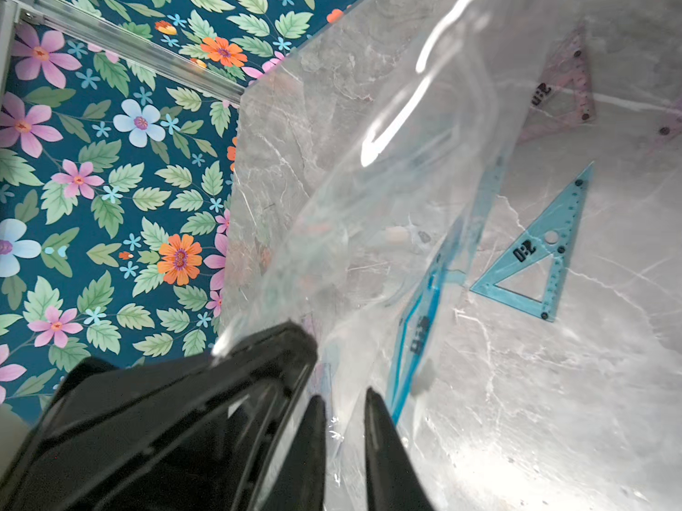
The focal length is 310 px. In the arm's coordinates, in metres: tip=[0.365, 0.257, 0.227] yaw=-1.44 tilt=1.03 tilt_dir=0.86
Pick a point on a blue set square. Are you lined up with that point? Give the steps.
Blue set square: at (541, 262)
Where the gripper would land if lowered straight down: (548, 353)
Offset right in the image ≈ 0.004 m
Offset up in the image ≈ 0.065 m
Image right, in the arm's axes = (cos(yaw), sin(yaw)) = (cos(-1.44), sin(-1.44)) = (0.130, -0.991)
Image up, in the arm's axes = (-sin(yaw), cos(yaw)) = (0.991, 0.130)
Move = offset right × image right + offset up × image up = 0.004 × (0.130, -0.991) + 0.065 × (0.991, 0.130) = (0.065, 0.004) m
Goal = tip + move = (0.365, 0.257) + (0.065, 0.004) = (0.430, 0.261) m
Distance to move = √(0.065² + 0.004²) = 0.065 m
Lined up (within 0.02 m)? 0.065 ≥ 0.02, so no
